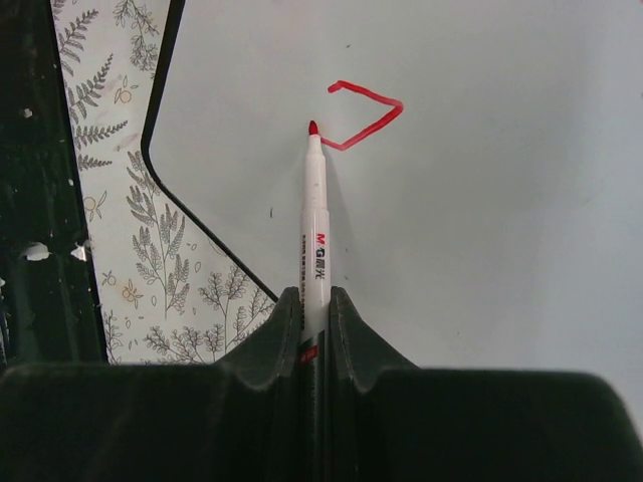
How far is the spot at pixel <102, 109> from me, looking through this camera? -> 25 cm.
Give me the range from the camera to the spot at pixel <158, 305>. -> 26 cm.
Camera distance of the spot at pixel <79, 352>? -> 26 cm.
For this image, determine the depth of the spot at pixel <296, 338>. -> 9 cm.
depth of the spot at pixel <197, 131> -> 25 cm.
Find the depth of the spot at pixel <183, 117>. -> 25 cm.
